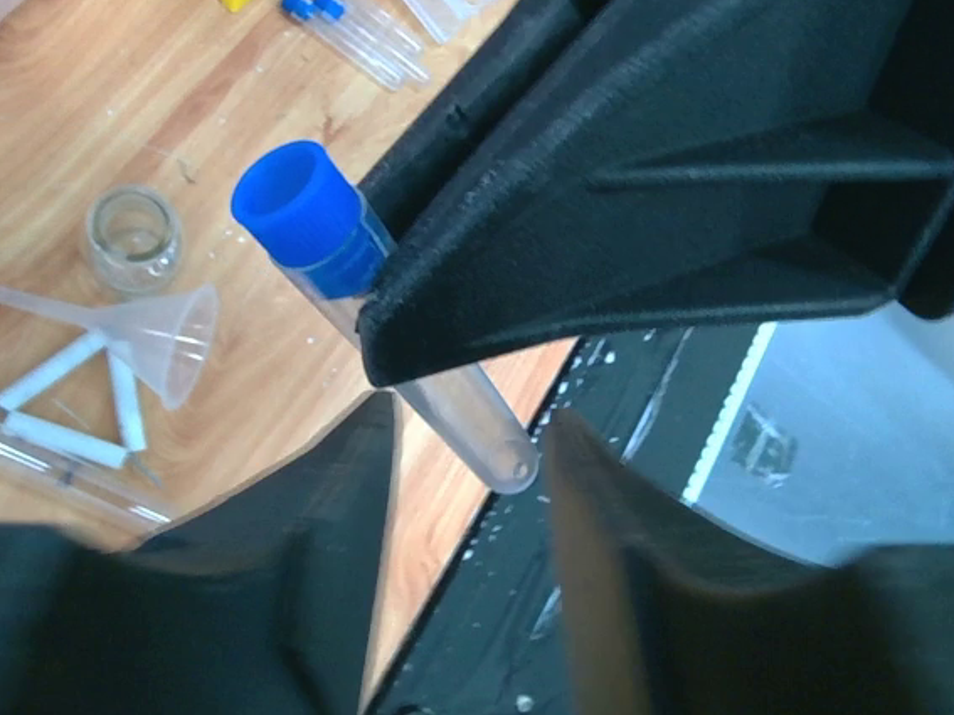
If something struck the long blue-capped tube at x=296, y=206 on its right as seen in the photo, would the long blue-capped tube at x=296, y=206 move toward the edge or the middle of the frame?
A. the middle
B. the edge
B.
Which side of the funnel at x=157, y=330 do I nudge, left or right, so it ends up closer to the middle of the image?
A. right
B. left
B.
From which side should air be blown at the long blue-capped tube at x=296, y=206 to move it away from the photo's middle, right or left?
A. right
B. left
A.
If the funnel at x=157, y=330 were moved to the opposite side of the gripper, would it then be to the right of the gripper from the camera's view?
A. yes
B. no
A.
